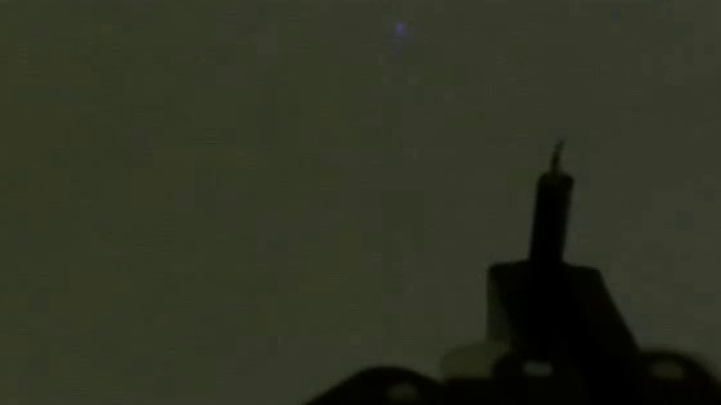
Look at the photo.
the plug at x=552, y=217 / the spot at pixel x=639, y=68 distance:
6.8 centimeters
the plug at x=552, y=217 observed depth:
16.3 centimeters
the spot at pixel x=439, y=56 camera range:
22.0 centimeters
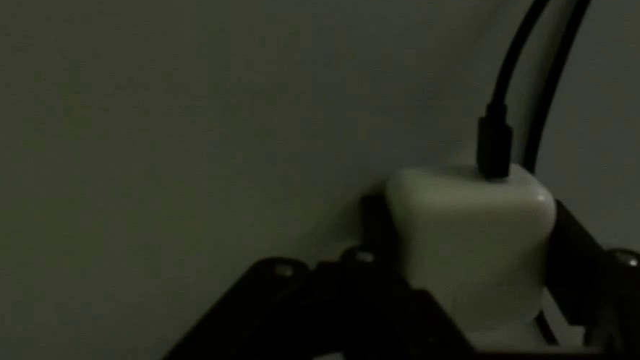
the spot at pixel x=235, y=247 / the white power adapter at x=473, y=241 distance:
7.4 centimeters
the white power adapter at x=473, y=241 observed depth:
13.8 centimeters
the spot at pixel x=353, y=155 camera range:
16.0 centimeters
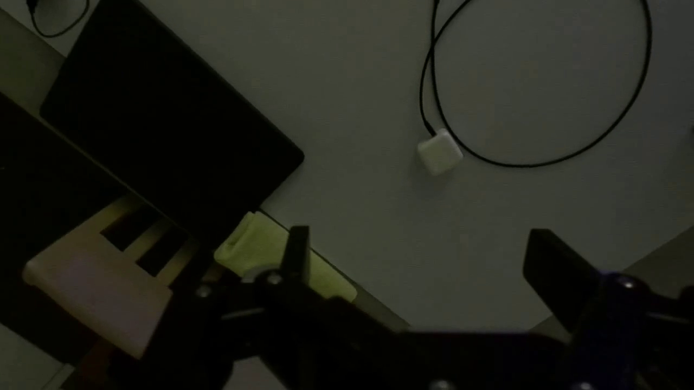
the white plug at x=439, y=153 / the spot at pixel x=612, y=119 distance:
21.1 centimeters
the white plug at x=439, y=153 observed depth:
48.9 centimeters
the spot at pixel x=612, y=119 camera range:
48.2 centimeters
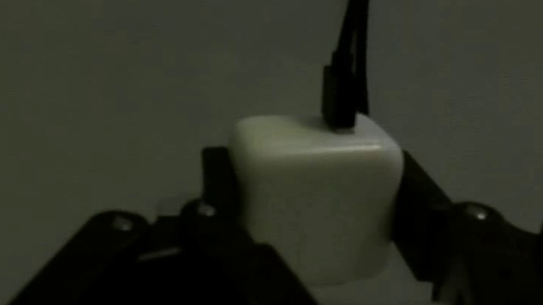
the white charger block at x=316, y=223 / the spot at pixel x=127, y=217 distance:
5.7 centimeters
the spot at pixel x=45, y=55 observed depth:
17.2 centimeters
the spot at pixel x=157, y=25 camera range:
17.6 centimeters
